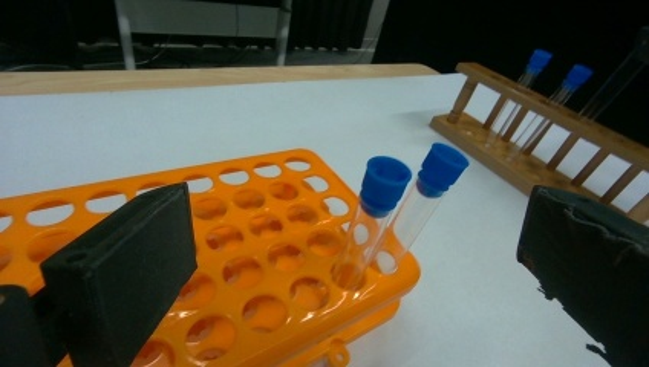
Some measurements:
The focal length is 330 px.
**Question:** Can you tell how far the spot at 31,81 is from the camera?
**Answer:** 35.1 cm.

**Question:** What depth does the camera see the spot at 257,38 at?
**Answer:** 217.4 cm.

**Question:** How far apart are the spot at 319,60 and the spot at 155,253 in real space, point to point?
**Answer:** 244.6 cm.

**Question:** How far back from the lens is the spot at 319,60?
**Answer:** 234.9 cm.

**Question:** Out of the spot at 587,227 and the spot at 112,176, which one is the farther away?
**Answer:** The spot at 112,176.

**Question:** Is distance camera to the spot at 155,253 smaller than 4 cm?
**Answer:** Nope.

